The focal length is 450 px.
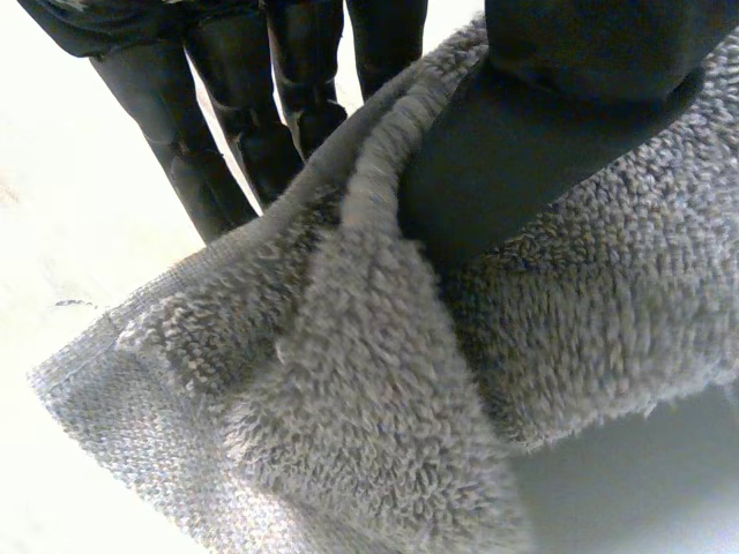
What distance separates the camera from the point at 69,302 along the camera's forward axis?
511 millimetres

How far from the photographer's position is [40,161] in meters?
0.506

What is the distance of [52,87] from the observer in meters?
0.513

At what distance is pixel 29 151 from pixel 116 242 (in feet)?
0.434

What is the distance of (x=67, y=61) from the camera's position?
51.9 cm

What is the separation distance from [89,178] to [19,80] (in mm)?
125

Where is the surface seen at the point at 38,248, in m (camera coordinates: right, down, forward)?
(-0.371, -0.036, 0.502)

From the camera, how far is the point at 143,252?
0.541m

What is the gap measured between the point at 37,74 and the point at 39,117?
0.049 meters

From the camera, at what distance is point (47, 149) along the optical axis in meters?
0.509

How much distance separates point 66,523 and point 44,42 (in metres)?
0.545

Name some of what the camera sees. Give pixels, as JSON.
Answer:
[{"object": "grey terry towel", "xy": [348, 439]}]

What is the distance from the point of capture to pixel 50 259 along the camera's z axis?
50.5cm

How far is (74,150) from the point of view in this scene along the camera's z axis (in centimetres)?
51.8

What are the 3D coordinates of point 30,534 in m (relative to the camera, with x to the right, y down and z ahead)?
(-0.369, 0.276, 0.489)
